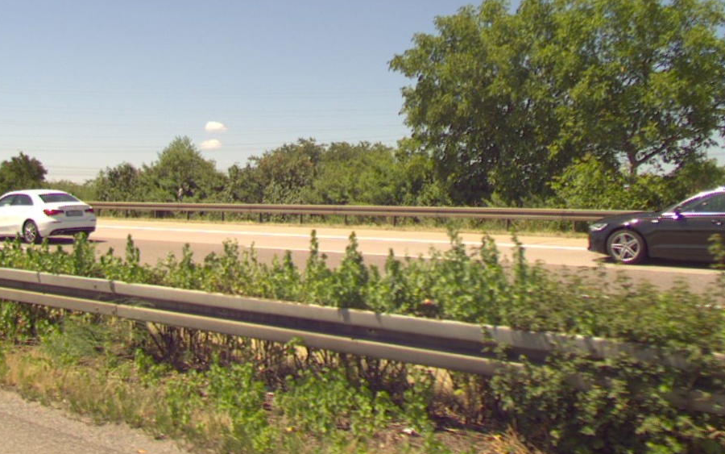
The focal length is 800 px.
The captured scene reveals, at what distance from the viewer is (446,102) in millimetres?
27645

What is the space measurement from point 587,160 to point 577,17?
434cm

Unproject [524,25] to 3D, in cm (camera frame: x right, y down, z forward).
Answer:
(538, -659, 2736)

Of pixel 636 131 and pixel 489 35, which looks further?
pixel 489 35

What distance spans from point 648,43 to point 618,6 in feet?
4.47

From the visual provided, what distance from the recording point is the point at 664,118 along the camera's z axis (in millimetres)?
24491

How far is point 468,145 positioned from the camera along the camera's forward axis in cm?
2826

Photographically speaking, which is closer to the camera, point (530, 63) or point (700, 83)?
point (700, 83)

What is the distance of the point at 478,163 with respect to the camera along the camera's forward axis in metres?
28.4

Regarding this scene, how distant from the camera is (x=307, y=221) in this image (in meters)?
32.0

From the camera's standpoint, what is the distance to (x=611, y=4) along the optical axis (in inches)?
940

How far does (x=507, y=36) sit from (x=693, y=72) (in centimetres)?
603

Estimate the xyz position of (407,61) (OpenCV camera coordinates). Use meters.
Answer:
(1.51, -5.56, 27.90)

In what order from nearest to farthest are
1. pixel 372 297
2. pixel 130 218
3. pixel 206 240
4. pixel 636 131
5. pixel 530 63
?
1. pixel 372 297
2. pixel 130 218
3. pixel 206 240
4. pixel 636 131
5. pixel 530 63

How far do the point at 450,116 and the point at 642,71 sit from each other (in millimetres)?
6069

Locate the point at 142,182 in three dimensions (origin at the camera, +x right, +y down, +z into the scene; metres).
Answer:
(-10.49, -2.03, 37.40)

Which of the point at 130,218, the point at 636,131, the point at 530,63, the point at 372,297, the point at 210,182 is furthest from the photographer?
the point at 210,182

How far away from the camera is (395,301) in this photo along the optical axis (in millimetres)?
11039

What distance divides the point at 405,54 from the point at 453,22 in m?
2.28

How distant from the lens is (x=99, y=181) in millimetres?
45182

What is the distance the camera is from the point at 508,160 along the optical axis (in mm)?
27579

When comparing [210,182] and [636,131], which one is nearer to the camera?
[636,131]

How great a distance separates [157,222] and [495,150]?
13226mm
